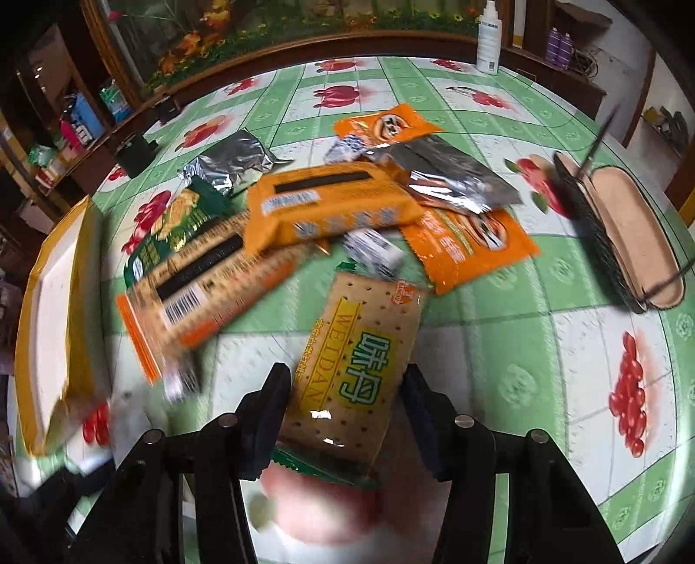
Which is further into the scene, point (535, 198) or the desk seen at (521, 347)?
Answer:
Point (535, 198).
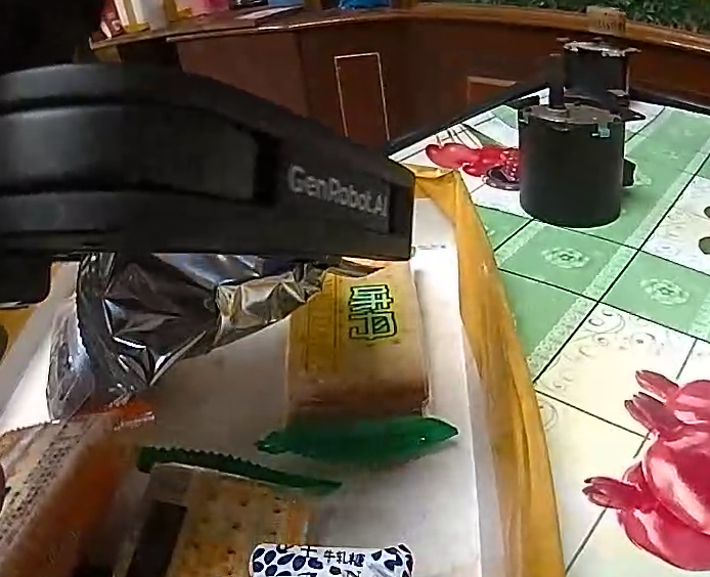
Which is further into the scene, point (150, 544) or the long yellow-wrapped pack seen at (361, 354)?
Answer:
The long yellow-wrapped pack seen at (361, 354).
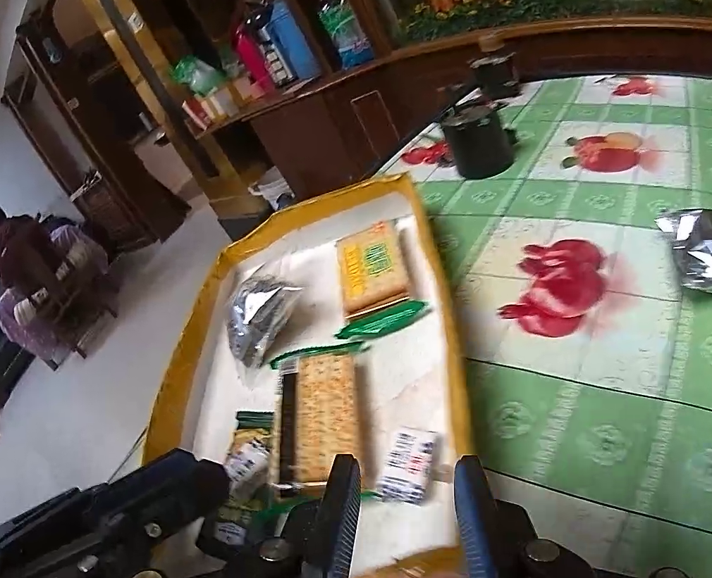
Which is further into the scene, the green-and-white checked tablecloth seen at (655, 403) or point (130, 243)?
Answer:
Point (130, 243).
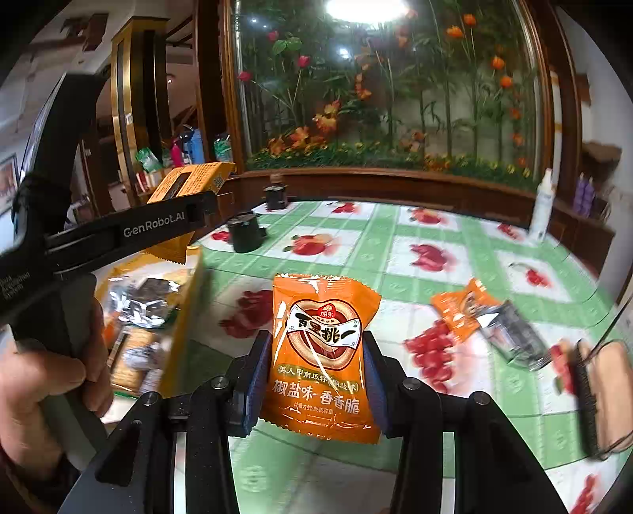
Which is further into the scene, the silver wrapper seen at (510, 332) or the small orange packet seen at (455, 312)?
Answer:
The small orange packet.
